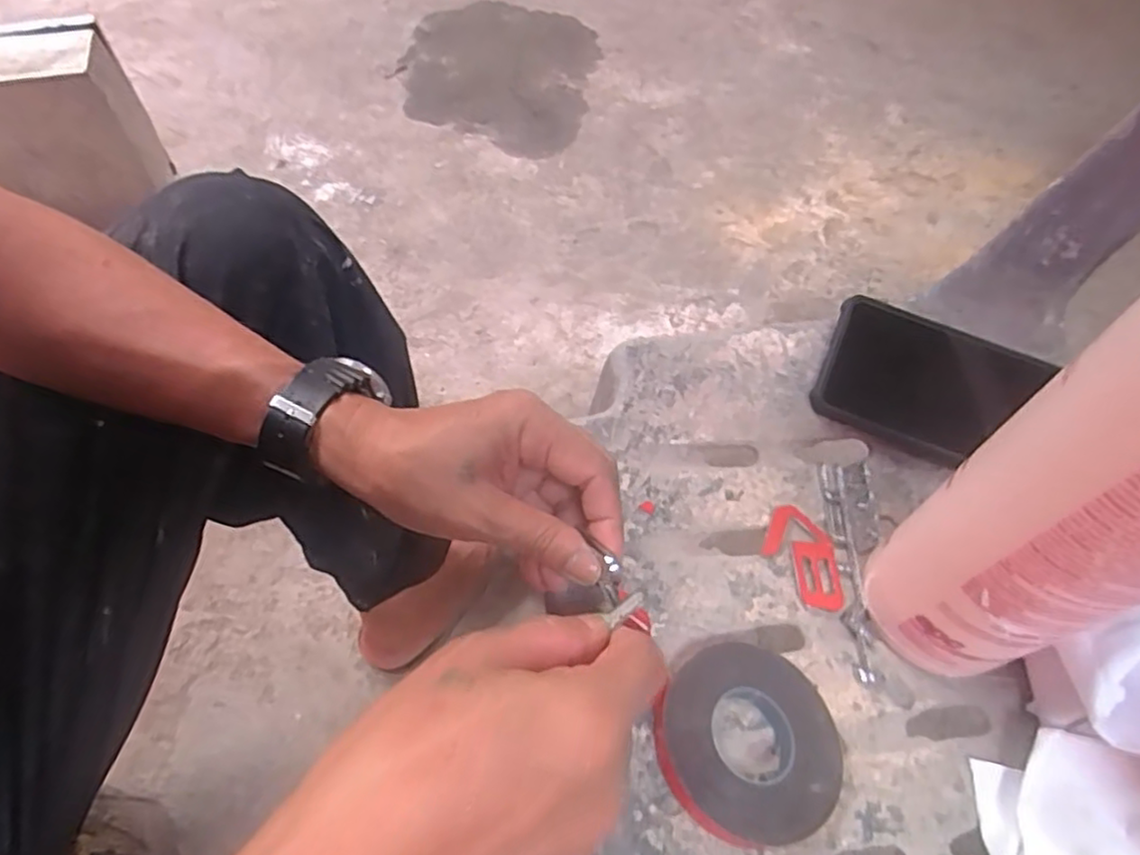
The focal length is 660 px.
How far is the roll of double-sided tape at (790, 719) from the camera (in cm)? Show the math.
Opposite edges: (747, 643), (747, 847)
Actual size ≈ 9.2 cm
Size in pixels = 847 - 643 = 204 px
Distance = focal length × actual size / size in pixels = 660 × 9.2 / 204 = 29.8 cm
